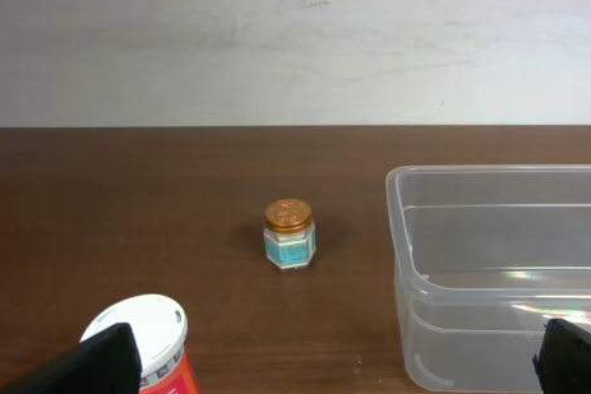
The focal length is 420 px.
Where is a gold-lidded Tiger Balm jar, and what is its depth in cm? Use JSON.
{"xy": [289, 233], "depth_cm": 34.0}
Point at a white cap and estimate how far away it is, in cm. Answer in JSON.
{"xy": [151, 311], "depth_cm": 16.4}
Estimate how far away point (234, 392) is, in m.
0.264
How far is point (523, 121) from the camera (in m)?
0.616
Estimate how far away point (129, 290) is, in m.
0.339
